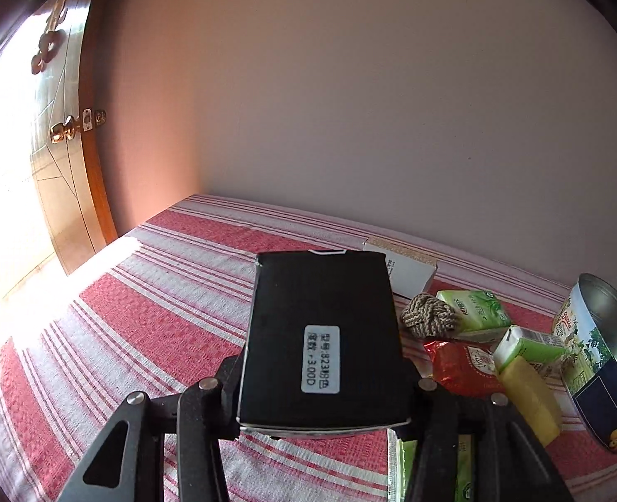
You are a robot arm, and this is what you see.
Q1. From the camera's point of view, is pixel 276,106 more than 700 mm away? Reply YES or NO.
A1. NO

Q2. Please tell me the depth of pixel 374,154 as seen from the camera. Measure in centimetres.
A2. 34.2 cm

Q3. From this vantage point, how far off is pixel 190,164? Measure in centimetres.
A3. 47.2 cm

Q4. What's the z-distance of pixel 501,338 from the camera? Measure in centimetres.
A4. 18.4 cm

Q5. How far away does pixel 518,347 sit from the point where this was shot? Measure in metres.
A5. 0.134 m

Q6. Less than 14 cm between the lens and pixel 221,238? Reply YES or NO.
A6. NO

